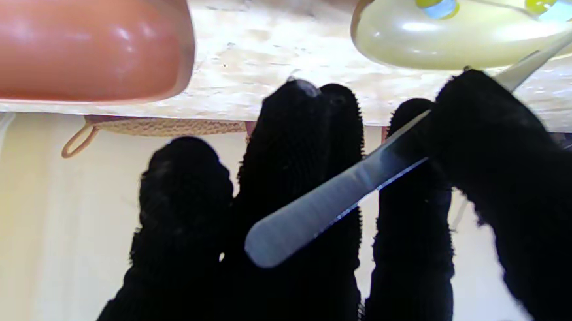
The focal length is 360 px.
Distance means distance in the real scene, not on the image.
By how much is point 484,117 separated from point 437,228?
0.058m

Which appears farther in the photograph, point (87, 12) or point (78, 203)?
point (78, 203)

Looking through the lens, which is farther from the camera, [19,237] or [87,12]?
[19,237]

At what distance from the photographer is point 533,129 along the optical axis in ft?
0.194

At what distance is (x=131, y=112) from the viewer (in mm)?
330

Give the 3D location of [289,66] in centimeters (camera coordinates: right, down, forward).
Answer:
(0.2, -5.4, 20.3)

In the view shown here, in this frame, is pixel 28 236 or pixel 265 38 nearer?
pixel 265 38

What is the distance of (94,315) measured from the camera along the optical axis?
1.042 ft

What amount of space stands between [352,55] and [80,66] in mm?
125

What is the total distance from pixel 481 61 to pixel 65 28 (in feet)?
0.482

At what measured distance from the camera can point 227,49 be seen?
0.176 meters

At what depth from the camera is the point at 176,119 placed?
373 mm

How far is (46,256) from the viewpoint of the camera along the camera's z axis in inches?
12.30

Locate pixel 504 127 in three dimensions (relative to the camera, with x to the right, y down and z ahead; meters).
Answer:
(0.039, -0.006, 0.060)

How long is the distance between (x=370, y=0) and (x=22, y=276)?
339mm

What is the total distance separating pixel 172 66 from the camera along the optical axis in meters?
0.092

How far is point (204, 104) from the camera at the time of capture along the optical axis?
302 millimetres

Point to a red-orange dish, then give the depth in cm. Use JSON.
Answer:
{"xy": [35, 12], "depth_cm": 10.0}
